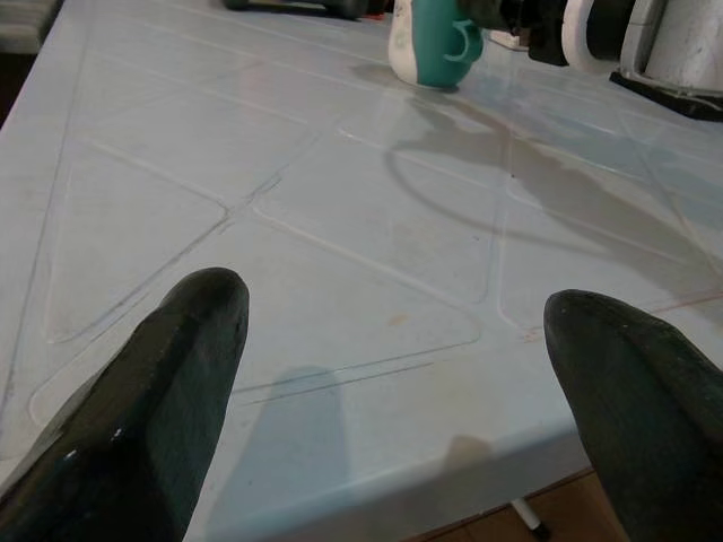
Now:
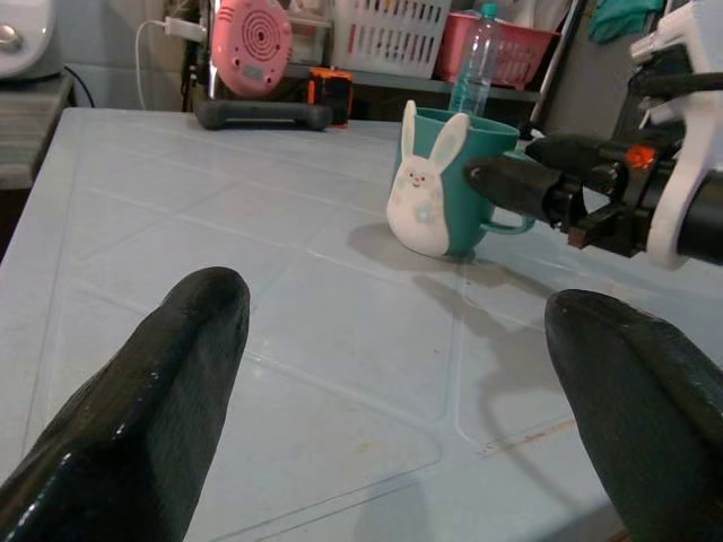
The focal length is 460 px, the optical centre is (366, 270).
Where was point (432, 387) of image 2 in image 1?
[471, 270]
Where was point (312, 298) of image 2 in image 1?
[342, 175]
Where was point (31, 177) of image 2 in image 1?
[38, 41]
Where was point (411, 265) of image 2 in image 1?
[451, 154]
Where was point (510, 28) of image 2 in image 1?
out of view
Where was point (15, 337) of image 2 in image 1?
[21, 187]
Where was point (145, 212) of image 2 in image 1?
[162, 82]
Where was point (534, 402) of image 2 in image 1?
hidden
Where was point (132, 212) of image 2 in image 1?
[148, 81]
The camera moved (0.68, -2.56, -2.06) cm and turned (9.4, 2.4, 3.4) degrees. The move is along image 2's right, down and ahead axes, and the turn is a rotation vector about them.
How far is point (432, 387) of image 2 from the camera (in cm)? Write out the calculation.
In image 1: (471, 270)
Lens distortion: small
Without the rotation = (471, 270) rotated by (-9.4, -2.4, -3.4) degrees = (454, 340)
Shift in y = 340 − 387 = -47 px
Pixels from centre = 340 − 270 = 70 px
Depth = (focal length × move down − pixels from centre × move ahead) / shift = (460 × (-2.56) − 70 × (-2.06)) / (-47) = (-1177.6 − (-144.2)) / (-47) = -1033.4 / (-47) = 22.0 cm
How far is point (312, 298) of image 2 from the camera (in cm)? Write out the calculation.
In image 1: (342, 175)
Lens distortion: small
Without the rotation = (342, 175) rotated by (-9.4, -2.4, -3.4) degrees = (320, 254)
Shift in y = 254 − 298 = -44 px
Pixels from centre = 254 − 270 = -16 px
Depth = (focal length × move down − pixels from centre × move ahead) / shift = (460 × (-2.56) − (-16) × (-2.06)) / (-44) = (-1177.6 − 32.96) / (-44) = -1210.56 / (-44) = 27.5 cm
